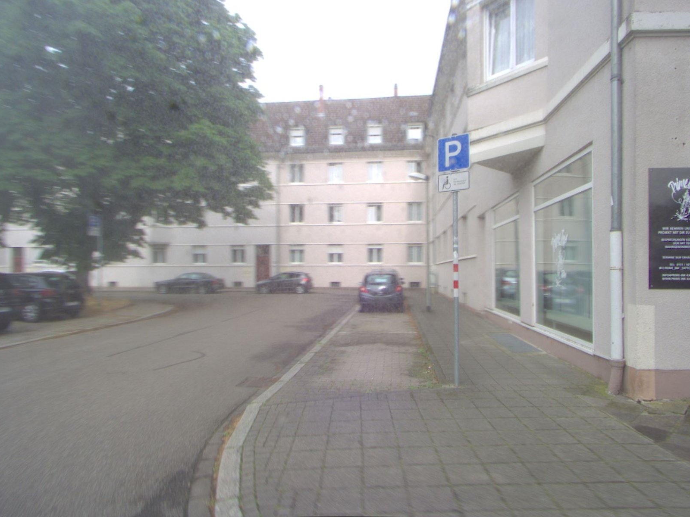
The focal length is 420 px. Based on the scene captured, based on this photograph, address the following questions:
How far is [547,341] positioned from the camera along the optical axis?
729 cm

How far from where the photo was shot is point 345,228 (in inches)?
1277

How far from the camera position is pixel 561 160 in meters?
6.62

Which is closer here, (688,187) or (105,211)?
(688,187)

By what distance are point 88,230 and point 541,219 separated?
17298 mm

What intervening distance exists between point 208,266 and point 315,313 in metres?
20.8

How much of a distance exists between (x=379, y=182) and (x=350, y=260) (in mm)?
6161

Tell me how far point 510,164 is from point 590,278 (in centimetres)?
293

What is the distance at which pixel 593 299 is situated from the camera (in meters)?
6.39

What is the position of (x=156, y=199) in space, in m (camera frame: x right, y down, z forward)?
(-7.13, -2.13, 16.04)

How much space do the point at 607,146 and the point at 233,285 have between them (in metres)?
30.8

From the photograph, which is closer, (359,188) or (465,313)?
(465,313)

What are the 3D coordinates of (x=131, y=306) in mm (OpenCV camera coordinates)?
(-8490, 1846, 16809)

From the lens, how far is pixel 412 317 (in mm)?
13689

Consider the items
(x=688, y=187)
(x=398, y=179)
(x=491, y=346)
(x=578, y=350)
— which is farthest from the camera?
(x=398, y=179)

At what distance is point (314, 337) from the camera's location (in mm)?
9834

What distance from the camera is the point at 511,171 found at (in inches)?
358

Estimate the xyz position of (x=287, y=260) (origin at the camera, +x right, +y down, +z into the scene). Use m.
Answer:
(-4.45, 0.16, 32.92)

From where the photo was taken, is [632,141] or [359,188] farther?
[359,188]

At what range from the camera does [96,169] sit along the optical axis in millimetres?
14583

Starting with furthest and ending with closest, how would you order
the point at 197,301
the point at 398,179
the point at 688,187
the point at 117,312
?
the point at 398,179 > the point at 197,301 > the point at 117,312 > the point at 688,187

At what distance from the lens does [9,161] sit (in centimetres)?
1367

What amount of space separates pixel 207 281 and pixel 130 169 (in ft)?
48.9
